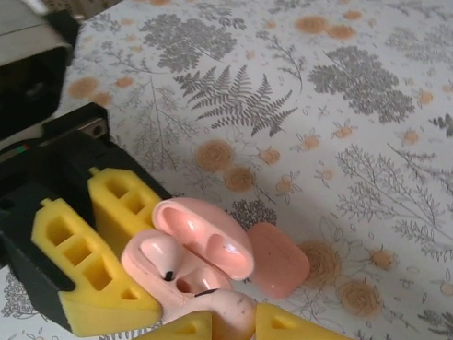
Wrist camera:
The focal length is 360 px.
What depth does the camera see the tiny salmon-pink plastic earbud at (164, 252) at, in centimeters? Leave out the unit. 13.8
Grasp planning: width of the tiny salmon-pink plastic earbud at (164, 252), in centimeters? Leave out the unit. 1.3
